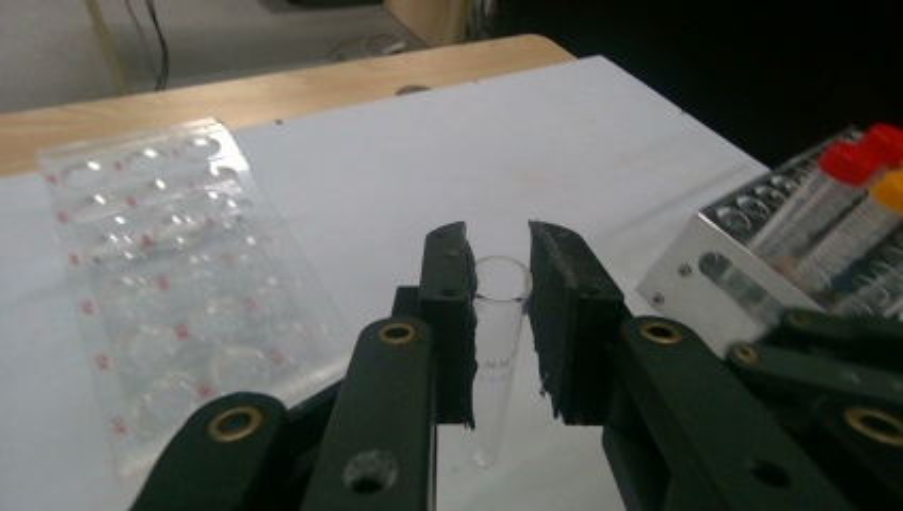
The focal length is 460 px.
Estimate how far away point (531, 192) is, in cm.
36.2
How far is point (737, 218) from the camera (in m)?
0.265
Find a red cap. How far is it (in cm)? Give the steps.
Position in the image: (850, 165)
Edge pixels: (826, 152), (872, 174)
Size in the image = √((872 - 826)² + (174 - 152)²) = 51 px
True size ≈ 2.2 cm
Distance from the camera = focal length · true size / size in the image = 460 · 2.2 / 51 = 19.8 cm
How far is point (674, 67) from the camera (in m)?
1.020
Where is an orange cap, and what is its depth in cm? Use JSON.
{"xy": [884, 192], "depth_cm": 21.2}
